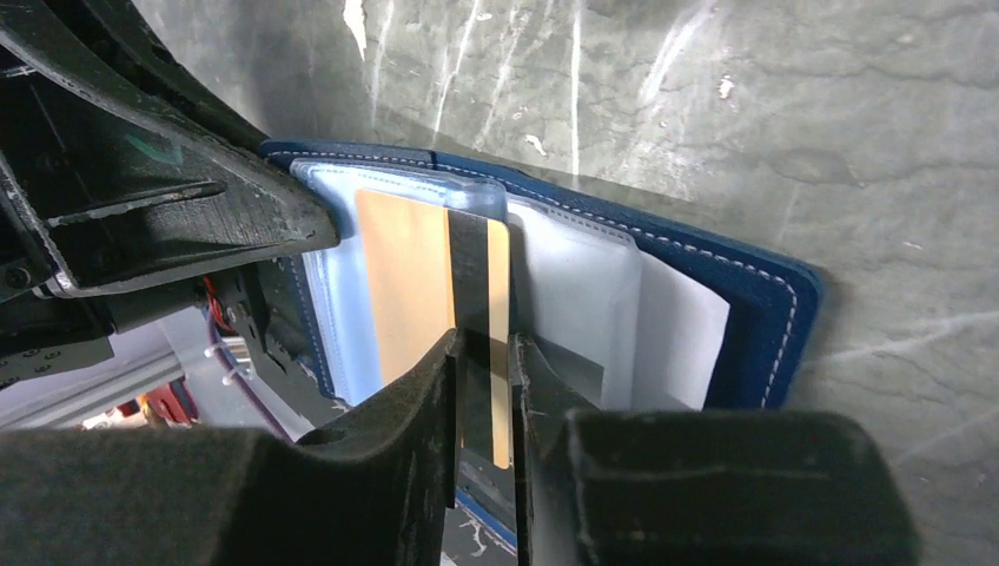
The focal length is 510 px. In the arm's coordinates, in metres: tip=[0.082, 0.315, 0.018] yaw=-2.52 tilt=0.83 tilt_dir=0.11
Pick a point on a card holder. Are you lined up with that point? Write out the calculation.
Card holder: at (768, 285)
Going straight down, the gripper lands at: (489, 344)
Gap right in the picture ≈ 0.067 m
Gap up in the picture ≈ 0.042 m
Picture right, in the arm's axes = (cos(yaw), sin(yaw)) = (cos(-2.52), sin(-2.52)) = (-0.813, -0.582)
Picture up, in the arm's axes = (-sin(yaw), cos(yaw)) = (0.582, -0.813)
Move = gap right × picture right + gap up × picture up = 0.067 × (-0.813, -0.582) + 0.042 × (0.582, -0.813) = (-0.030, -0.073) m
Target = tip + move = (0.082, 0.315) + (-0.030, -0.073) = (0.052, 0.242) m
Distance to move = √((-0.030)² + (-0.073)²) = 0.079 m
Lined up (within 0.02 m)? 0.079 ≥ 0.02, so no
